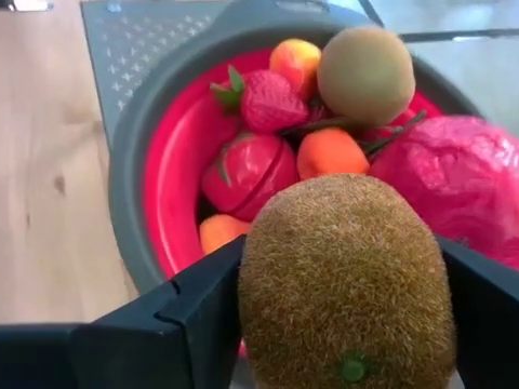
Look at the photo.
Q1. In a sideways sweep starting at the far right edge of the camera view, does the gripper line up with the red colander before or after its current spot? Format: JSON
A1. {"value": "after"}

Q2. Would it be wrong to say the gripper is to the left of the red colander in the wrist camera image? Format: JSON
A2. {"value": "yes"}

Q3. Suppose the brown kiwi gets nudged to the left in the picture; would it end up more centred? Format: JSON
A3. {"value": "yes"}

